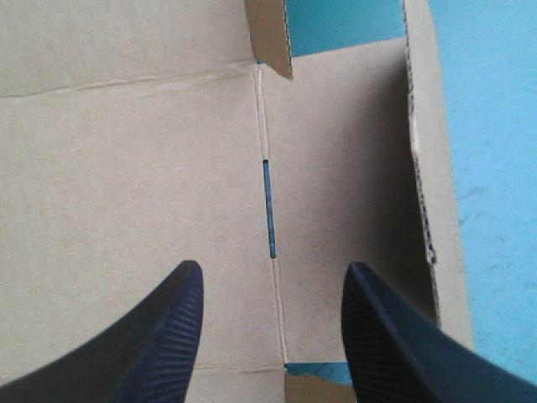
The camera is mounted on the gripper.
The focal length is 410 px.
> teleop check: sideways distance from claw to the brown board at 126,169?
Left by 0.093 metres
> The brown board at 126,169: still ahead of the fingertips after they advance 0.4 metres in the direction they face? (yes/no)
No
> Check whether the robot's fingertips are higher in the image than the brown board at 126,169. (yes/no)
No
